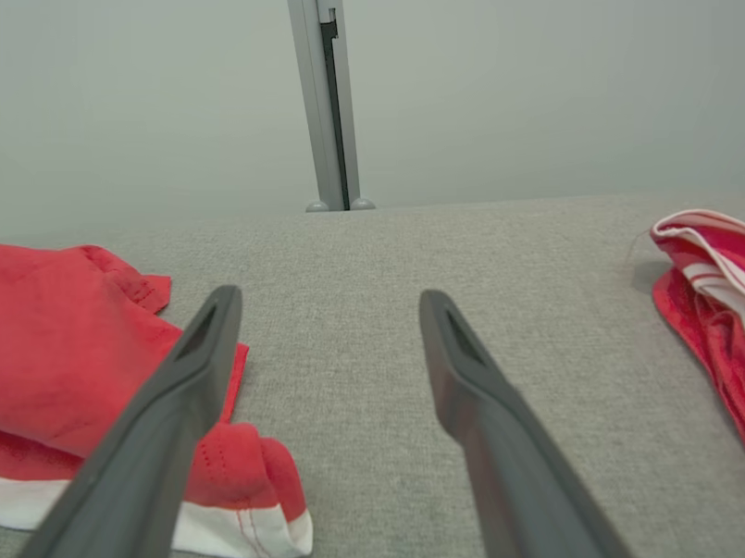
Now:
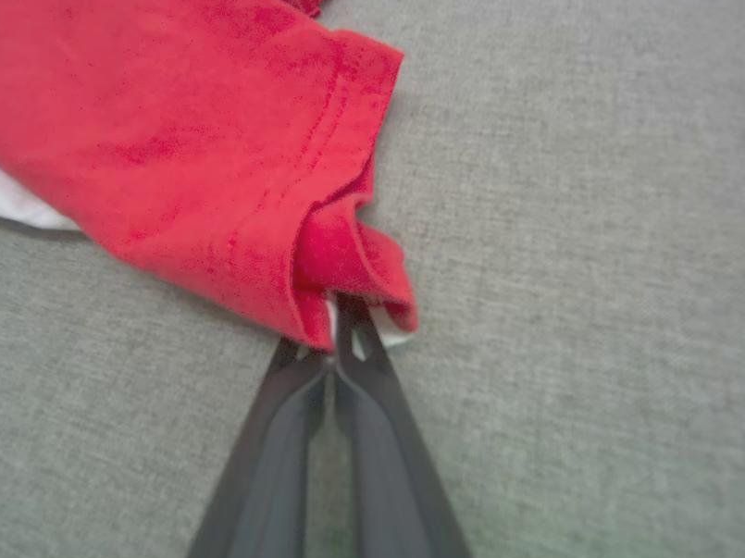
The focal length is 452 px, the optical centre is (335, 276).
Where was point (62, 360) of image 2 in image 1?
out of view
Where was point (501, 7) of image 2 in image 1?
[266, 319]
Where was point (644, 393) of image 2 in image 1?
out of view
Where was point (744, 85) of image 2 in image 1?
[396, 372]
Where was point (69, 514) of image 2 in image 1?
out of view
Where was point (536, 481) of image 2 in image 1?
out of view
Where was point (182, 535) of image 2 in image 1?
out of view
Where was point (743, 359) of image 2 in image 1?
out of view
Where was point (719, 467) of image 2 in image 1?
out of view
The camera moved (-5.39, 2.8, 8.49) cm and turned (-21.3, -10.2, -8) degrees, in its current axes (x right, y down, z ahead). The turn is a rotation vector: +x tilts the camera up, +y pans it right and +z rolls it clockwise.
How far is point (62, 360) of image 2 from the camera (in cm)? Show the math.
In image 1: out of view, so can't triangulate
Depth ≈ 11.3 cm
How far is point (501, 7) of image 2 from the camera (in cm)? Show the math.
In image 1: (266, 319)
Lens distortion: small
With the camera's turn undone = (266, 319) rotated by (21.3, 10.2, 8) degrees = (353, 143)
Disparity in x = 353 − 501 = -148 px
Pixels from centre = 353 − 335 = 18 px
Depth = (focal length × move right − pixels from centre × move ahead) ÷ disparity = (452 × (-5.39) − 18 × 8.49) ÷ (-148) = (-2436.28 − 152.82) ÷ (-148) = -2589.1 ÷ (-148) = 17.5 cm
